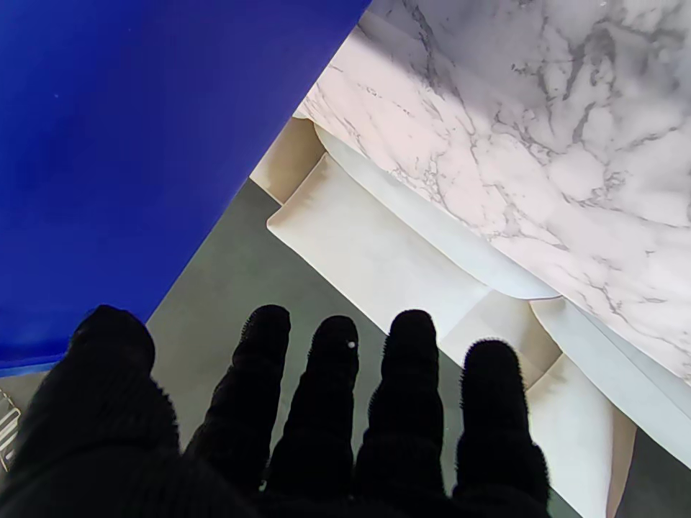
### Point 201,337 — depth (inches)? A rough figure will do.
About 23 inches.

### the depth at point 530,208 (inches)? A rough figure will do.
It's about 13 inches away.

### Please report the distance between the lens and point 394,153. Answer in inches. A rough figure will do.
About 16 inches from the camera.

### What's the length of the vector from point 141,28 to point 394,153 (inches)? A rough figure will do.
They're about 12 inches apart.

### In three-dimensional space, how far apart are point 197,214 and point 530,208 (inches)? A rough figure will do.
Approximately 10 inches.

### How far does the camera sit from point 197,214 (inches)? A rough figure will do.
7 inches.

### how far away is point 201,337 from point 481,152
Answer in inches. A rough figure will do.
Somewhere around 18 inches.

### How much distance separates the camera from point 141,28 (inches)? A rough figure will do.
I'd estimate 4 inches.

